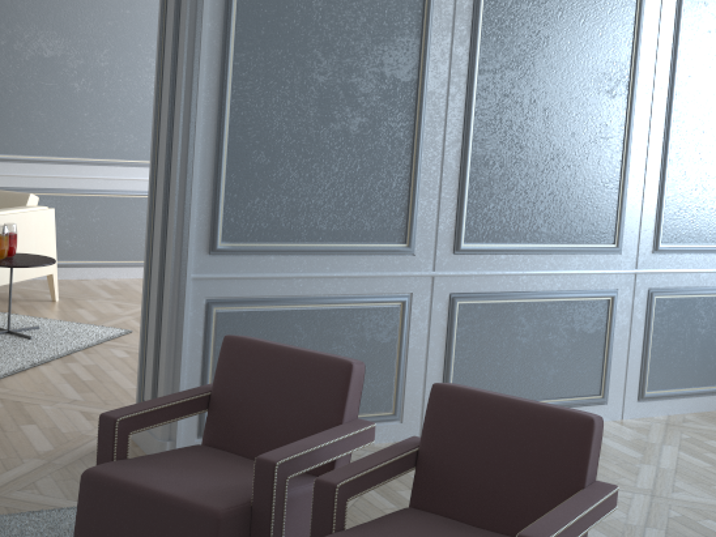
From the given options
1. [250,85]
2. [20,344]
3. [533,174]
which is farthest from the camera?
[20,344]

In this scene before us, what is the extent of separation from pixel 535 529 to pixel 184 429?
6.47 ft

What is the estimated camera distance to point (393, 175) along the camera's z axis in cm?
436

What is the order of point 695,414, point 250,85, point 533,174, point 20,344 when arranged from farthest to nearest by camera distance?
point 20,344, point 695,414, point 533,174, point 250,85

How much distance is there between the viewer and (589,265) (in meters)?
4.86

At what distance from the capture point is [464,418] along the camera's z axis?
9.48ft

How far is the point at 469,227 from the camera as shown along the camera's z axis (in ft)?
14.9

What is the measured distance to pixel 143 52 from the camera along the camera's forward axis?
7.53 metres

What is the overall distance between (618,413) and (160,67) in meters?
2.47

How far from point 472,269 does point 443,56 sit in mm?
851

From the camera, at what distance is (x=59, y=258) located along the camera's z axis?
7.52m

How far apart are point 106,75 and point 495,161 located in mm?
3697

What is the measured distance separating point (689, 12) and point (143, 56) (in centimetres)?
388

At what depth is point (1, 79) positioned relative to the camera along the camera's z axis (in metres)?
7.17

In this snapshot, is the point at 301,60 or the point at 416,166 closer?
the point at 301,60

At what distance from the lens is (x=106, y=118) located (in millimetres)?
7499

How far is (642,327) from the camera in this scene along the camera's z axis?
199 inches

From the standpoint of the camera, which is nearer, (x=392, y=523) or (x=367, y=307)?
(x=392, y=523)

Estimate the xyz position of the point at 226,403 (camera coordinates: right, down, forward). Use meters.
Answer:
(-0.37, 0.37, 3.31)

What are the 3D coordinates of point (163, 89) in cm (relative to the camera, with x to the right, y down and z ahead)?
(-68, -63, 412)

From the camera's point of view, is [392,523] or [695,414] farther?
[695,414]

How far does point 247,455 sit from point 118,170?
466cm

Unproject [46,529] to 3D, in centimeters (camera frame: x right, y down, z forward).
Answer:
(-90, 75, 348)
